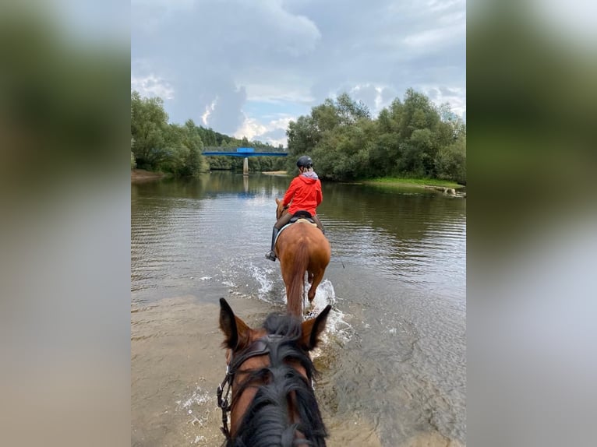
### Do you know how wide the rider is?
1.5 feet

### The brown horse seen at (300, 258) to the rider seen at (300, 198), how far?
2.9 feet

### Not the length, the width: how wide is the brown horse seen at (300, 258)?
2.0 feet

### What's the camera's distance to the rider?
16.3 feet

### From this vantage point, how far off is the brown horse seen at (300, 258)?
14.7 feet

